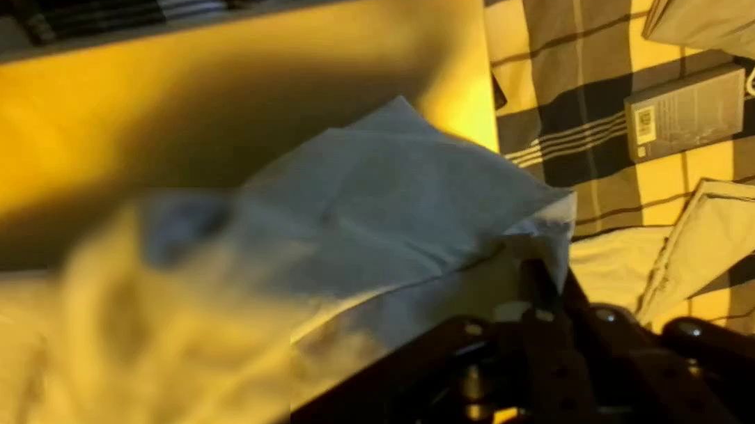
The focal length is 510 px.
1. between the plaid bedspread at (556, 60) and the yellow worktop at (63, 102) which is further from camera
The plaid bedspread is the farther one.
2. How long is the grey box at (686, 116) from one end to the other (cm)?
My estimate is 18.1 cm.
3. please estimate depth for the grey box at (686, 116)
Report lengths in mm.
Its depth is about 787 mm.
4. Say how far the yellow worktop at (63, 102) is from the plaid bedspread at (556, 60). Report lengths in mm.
Just about 601 mm.
